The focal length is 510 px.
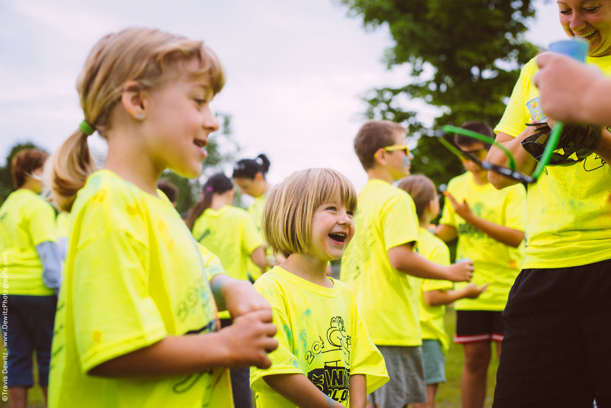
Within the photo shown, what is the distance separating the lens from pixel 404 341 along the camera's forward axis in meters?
3.42

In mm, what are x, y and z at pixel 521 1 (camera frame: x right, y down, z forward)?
(8097, -7581, 19141)

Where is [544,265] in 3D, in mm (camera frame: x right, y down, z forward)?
(1038, 268, 2221)

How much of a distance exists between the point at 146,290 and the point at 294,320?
3.32 ft

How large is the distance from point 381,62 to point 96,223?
19.9 m

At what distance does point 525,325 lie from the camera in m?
2.24

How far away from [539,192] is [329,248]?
97 cm

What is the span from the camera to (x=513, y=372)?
7.34ft

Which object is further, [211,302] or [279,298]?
[279,298]

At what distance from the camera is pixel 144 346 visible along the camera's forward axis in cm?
124

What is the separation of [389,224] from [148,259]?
2290 millimetres

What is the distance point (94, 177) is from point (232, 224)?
4054 millimetres

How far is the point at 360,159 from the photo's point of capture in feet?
13.2

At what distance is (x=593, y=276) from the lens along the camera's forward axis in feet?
6.84

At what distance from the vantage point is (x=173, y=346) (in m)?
1.28

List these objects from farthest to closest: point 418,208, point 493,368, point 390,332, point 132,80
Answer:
1. point 493,368
2. point 418,208
3. point 390,332
4. point 132,80

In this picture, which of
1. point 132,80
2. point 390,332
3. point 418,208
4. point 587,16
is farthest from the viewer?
point 418,208

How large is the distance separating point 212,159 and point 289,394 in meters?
33.3

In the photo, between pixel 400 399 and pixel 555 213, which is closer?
pixel 555 213

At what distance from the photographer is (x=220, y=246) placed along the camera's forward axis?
540 cm

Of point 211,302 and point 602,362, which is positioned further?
point 602,362

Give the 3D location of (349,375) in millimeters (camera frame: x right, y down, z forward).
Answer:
(199, 782, 2324)

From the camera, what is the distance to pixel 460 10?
18.6 meters
